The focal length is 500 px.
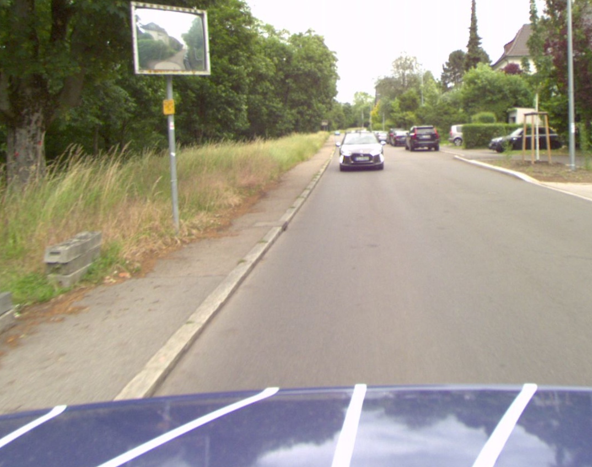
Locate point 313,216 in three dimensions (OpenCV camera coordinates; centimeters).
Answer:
(40, -37, 1014)

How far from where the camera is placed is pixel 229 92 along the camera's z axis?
28.8 m

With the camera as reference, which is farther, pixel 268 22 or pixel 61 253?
pixel 268 22

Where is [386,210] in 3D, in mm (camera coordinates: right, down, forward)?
(1864, -471, 10192)

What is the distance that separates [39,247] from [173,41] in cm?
294

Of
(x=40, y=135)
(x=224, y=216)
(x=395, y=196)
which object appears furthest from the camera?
(x=395, y=196)

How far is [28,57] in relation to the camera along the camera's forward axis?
929 centimetres

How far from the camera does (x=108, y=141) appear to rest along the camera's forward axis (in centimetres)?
2812

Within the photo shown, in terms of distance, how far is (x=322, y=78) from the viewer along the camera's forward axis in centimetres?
4547

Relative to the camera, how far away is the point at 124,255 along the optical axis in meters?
6.64

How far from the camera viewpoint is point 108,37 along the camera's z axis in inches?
372

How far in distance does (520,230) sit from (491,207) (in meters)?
2.30

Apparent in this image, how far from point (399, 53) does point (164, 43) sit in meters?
66.8

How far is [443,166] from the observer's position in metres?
20.1

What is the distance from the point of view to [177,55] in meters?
6.75

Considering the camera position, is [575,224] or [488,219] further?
[488,219]

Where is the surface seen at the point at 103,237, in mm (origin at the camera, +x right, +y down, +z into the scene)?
(-2268, -13, 6513)

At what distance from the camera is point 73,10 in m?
8.81

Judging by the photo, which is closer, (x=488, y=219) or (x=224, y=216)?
(x=488, y=219)

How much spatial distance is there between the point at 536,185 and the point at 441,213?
15.8 feet

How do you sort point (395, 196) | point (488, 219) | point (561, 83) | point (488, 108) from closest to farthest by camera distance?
1. point (488, 219)
2. point (395, 196)
3. point (561, 83)
4. point (488, 108)

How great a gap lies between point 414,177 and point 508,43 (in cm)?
4660

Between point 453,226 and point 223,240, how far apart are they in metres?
3.72
